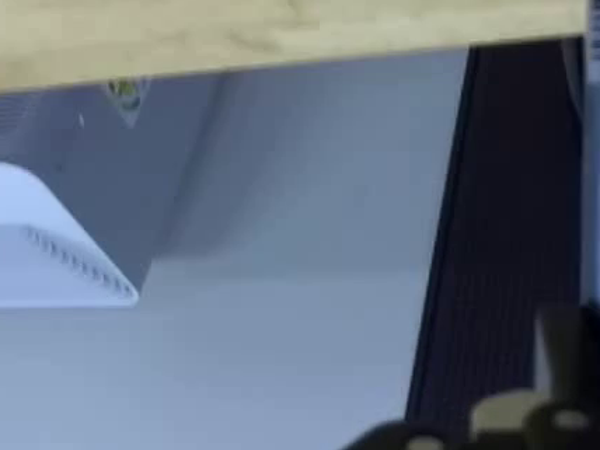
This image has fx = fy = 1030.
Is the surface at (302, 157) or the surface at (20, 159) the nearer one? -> The surface at (20, 159) is closest.
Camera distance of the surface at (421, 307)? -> About 102.9 cm.
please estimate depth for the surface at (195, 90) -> Roughly 121.1 cm from the viewpoint.
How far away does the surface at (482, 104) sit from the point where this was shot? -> Maybe 112.5 cm.
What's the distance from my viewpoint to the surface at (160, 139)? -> The surface at (160, 139) sits about 113.5 cm away.
